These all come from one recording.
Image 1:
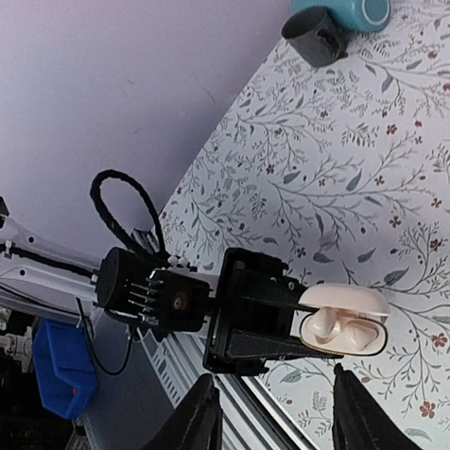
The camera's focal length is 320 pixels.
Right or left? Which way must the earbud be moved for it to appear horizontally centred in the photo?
left
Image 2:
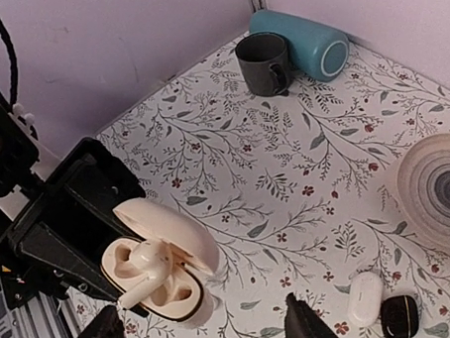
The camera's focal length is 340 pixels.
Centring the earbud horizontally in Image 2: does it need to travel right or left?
right
